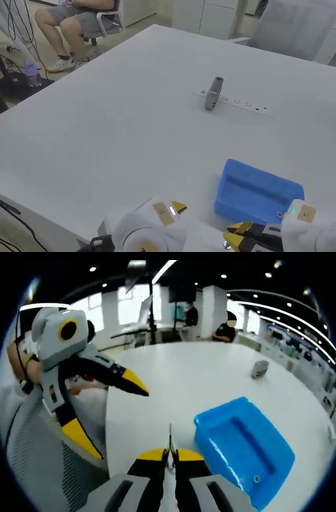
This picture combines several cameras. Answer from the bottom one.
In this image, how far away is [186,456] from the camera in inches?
3.44

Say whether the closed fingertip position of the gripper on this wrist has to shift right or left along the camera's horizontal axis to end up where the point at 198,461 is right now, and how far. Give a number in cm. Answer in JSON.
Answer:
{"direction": "right", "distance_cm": 1.9}

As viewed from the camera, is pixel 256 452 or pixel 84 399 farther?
pixel 84 399

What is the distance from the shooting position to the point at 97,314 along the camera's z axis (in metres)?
2.48

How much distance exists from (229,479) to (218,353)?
59.3 centimetres

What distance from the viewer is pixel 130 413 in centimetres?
22.6

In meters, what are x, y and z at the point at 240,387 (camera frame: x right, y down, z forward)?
(0.219, -0.018, 0.295)

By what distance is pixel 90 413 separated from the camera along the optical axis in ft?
0.60

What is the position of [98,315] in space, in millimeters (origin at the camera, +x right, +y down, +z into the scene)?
(-2404, -2693, 2516)

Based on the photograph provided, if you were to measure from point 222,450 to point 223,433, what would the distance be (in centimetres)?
3.6

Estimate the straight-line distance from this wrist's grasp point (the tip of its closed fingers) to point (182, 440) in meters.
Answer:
0.06

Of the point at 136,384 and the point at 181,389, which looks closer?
the point at 136,384

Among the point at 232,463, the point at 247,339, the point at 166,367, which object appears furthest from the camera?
the point at 247,339

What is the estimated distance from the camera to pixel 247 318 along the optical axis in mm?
3302

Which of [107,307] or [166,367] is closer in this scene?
[166,367]

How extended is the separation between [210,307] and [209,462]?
4246 mm

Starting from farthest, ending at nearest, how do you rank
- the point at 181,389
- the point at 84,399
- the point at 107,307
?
the point at 107,307 > the point at 84,399 > the point at 181,389

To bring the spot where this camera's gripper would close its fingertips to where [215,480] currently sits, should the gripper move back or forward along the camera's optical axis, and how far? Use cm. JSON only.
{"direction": "back", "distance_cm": 8.0}

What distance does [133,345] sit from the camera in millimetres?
2030

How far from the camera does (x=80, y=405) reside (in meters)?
0.16

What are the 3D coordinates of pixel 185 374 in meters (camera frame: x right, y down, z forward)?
(0.051, -0.060, 0.348)

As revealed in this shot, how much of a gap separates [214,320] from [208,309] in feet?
1.49

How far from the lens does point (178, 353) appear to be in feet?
1.68

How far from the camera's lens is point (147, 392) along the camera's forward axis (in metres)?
0.16

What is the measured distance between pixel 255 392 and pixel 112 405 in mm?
412

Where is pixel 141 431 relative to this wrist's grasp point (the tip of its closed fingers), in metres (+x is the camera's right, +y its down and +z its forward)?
(-0.056, 0.008, 0.066)

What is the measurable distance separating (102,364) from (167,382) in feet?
0.67
